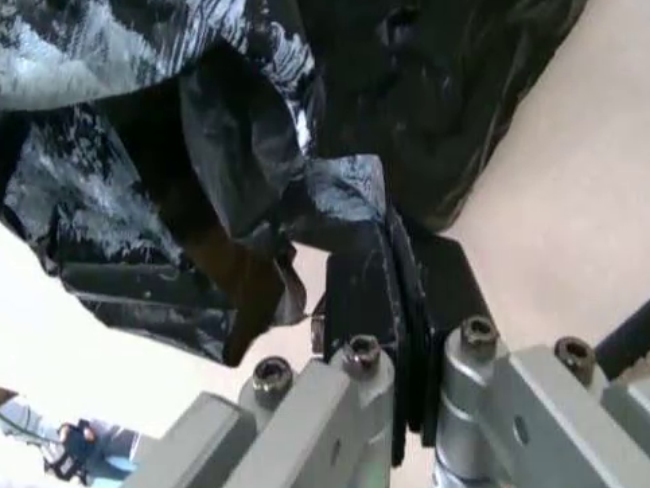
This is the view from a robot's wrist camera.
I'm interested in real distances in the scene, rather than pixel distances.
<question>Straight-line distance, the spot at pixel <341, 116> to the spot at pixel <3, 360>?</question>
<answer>Looks like 52 centimeters.</answer>
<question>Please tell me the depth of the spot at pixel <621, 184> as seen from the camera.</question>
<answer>39 centimeters from the camera.</answer>
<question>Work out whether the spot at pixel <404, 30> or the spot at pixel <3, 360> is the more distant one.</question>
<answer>The spot at pixel <3, 360>, I'd say.</answer>
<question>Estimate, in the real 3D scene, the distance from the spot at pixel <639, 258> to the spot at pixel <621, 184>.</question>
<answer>~9 centimeters</answer>
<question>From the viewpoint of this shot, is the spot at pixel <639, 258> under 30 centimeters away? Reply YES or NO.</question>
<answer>NO</answer>
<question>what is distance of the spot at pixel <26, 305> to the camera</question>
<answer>The depth is 53 centimeters.</answer>
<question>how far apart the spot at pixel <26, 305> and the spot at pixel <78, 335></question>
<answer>My estimate is 6 centimeters.</answer>
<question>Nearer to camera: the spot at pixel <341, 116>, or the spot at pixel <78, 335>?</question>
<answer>The spot at pixel <341, 116> is nearer.</answer>
